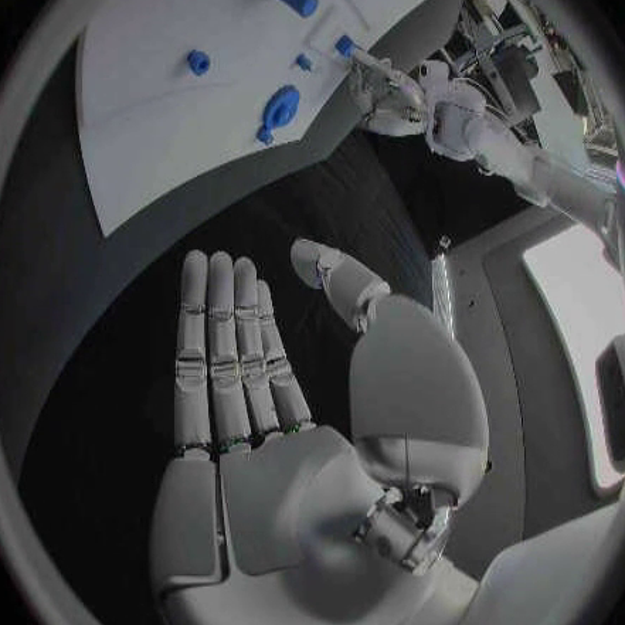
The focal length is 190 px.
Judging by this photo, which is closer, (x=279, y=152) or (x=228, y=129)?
(x=228, y=129)

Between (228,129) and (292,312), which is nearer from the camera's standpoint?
(228,129)

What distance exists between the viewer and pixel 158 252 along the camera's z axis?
240 millimetres

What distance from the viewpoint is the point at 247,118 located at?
185 mm

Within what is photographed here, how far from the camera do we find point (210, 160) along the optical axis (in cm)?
19.7

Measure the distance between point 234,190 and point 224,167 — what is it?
92mm

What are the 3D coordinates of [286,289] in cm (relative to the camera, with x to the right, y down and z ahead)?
(-9.7, -7.1, 73.0)

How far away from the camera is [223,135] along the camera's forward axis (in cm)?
17.8

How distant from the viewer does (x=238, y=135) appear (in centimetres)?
20.1

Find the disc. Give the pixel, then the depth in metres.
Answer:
[279, 109], 0.201 metres

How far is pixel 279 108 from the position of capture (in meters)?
0.200

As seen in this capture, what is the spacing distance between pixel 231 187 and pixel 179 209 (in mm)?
125

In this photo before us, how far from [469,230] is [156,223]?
10.430 ft

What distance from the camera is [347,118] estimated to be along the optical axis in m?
0.466

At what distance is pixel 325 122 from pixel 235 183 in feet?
0.868

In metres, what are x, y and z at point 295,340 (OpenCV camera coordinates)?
(-0.064, 0.085, 0.717)

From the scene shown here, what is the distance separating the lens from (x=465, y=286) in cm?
181.1
